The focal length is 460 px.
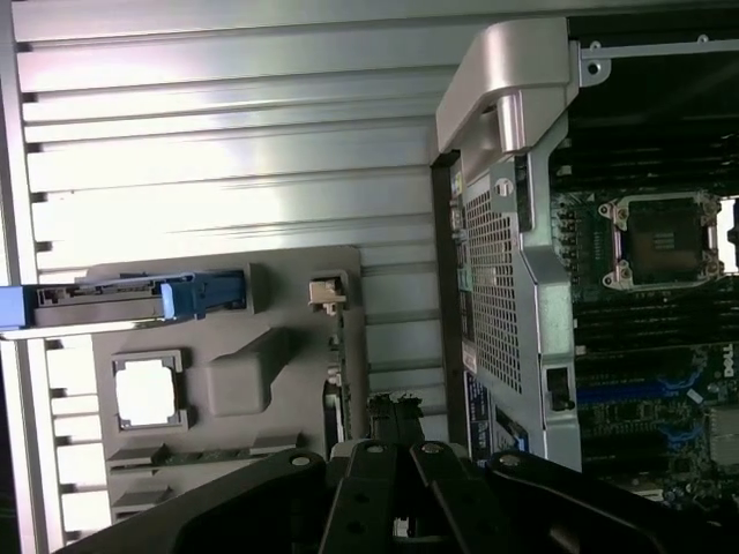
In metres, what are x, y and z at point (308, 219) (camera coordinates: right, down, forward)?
(-0.048, -0.051, 0.369)

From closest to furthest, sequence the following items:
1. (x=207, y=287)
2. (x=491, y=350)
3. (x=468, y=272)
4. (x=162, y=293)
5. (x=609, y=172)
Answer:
(x=162, y=293)
(x=207, y=287)
(x=491, y=350)
(x=468, y=272)
(x=609, y=172)

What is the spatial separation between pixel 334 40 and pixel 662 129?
26.8cm

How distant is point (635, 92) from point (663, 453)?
278 mm

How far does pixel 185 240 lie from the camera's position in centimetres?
36.9

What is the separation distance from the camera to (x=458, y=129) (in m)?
0.265

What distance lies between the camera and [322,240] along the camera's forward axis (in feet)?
1.214

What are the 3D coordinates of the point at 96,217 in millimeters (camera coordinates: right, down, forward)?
(-222, -53, 368)

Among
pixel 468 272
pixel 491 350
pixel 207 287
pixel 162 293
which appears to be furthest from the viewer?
pixel 468 272

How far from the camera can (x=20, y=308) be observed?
0.209 meters

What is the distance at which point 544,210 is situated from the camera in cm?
21.9

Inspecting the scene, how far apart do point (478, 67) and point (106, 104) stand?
307 mm

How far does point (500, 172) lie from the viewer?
0.716 ft

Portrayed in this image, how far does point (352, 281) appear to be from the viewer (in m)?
0.366

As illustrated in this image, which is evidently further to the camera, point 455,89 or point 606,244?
point 606,244

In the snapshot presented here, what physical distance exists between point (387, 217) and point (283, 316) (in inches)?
4.57

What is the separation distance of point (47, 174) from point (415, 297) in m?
0.315

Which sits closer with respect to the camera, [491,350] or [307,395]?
[491,350]

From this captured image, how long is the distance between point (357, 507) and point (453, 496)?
0.060 ft

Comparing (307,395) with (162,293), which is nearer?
(162,293)

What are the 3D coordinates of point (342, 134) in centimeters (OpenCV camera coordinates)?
(-2.1, -12.0, 36.7)

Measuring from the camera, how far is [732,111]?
33.9cm

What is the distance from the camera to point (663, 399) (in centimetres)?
36.1
